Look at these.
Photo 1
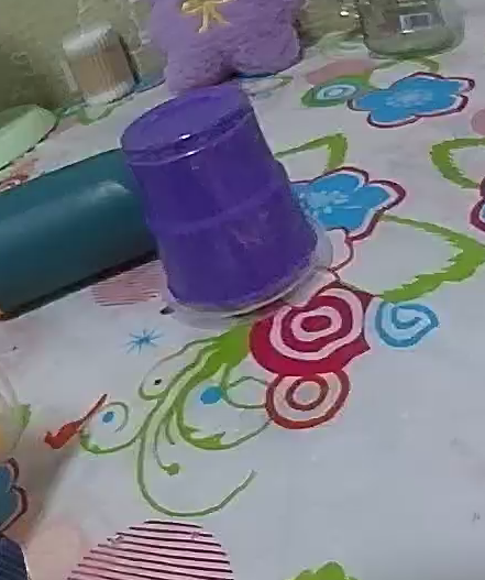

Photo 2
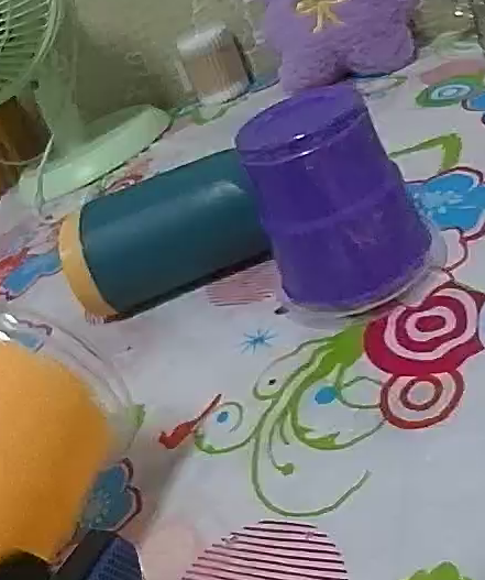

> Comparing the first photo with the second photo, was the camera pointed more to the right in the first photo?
yes
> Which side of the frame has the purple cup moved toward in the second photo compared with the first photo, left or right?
right
